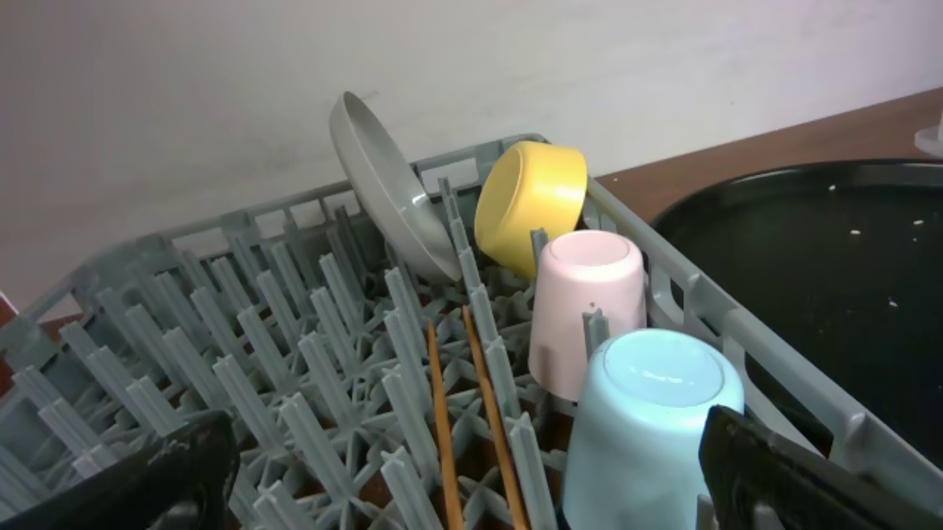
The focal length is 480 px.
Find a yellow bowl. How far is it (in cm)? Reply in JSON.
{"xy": [535, 184], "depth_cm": 35.4}
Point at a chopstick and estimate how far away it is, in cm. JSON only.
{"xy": [444, 432], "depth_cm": 28.9}
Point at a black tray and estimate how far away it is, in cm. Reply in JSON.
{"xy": [814, 236], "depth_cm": 40.6}
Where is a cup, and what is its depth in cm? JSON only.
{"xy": [591, 274], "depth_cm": 25.3}
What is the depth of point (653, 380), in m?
0.179
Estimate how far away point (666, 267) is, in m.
0.258
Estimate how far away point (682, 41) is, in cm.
56.3
